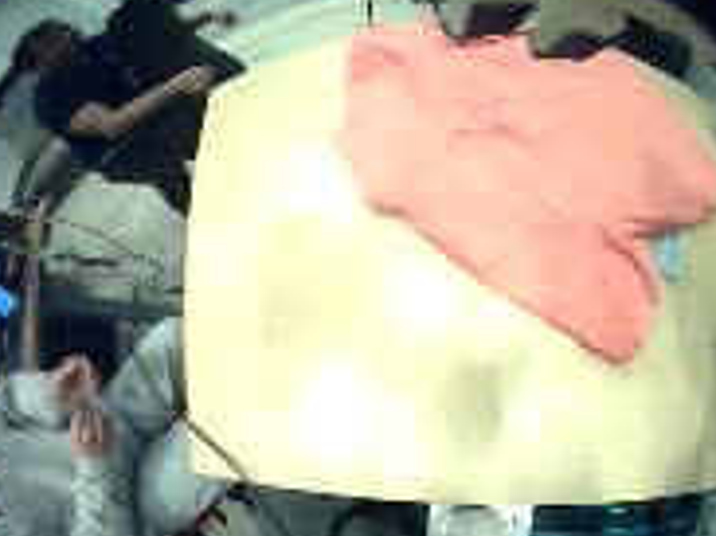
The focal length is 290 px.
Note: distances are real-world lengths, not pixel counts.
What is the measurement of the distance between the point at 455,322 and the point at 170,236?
1.828m

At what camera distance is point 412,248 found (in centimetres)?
36.0

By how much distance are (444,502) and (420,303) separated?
0.234 meters

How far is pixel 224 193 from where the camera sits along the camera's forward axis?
478 millimetres

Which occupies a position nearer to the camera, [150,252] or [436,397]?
[436,397]

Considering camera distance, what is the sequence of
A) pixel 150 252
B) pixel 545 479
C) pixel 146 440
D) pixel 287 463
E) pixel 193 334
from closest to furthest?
1. pixel 545 479
2. pixel 287 463
3. pixel 193 334
4. pixel 146 440
5. pixel 150 252

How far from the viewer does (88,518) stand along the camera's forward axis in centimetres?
27.2

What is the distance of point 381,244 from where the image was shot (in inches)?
14.64

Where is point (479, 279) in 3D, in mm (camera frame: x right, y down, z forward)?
(130, 6, 319)

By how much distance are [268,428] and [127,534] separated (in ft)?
1.513

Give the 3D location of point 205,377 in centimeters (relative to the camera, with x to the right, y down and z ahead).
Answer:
(-23.1, 14.9, 38.3)

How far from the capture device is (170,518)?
15.95 inches

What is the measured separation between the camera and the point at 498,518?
9.28 inches

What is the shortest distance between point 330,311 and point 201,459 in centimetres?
31.1

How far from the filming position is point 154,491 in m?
0.420

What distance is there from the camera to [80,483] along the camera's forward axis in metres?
0.308

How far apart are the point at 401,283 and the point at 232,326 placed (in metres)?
0.240

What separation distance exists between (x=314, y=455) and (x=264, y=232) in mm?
317

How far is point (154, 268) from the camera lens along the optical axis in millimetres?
1575

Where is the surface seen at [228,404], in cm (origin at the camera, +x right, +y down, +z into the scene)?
(-18.6, 18.2, 35.8)

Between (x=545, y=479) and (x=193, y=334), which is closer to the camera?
(x=545, y=479)

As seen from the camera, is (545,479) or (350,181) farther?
(350,181)

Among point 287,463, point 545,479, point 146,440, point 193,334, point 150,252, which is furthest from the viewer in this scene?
point 150,252
